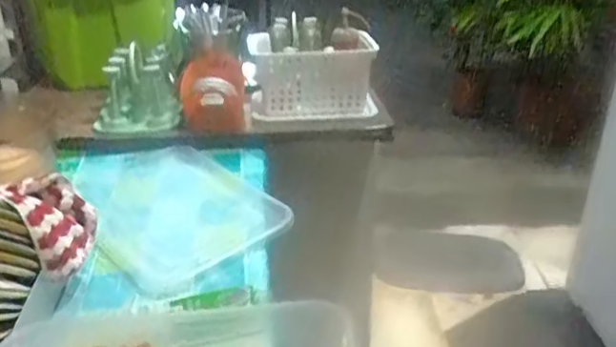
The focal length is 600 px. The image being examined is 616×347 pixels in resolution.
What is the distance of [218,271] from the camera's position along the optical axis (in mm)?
821

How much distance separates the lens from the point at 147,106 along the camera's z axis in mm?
1136

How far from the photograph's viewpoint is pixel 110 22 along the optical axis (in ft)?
4.138

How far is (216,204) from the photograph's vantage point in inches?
37.78

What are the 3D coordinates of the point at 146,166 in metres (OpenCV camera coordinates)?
(-0.287, -0.013, 1.067)

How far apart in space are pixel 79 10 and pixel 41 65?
197mm

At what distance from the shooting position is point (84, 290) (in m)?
0.811

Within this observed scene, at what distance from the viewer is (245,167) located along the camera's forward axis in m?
1.071

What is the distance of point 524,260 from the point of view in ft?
6.328

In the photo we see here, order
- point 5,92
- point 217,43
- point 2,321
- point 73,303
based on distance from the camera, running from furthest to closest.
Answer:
point 5,92 → point 217,43 → point 73,303 → point 2,321

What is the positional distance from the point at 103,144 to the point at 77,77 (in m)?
0.325

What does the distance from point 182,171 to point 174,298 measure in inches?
12.00

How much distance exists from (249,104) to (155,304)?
0.564 metres

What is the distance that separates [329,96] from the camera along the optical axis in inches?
45.13

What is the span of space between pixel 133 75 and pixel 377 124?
1.561ft

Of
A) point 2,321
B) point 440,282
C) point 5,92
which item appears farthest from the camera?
point 440,282

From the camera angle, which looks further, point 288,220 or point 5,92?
point 5,92

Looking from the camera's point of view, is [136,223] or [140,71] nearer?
[136,223]

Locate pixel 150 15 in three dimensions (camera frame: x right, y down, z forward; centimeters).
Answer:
(-32.9, -32.9, 125.3)

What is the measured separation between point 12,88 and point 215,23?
0.659 metres

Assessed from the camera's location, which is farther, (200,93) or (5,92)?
(5,92)

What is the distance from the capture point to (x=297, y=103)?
1.155 meters

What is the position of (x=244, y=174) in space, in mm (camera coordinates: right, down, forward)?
(-109, 2, 1031)
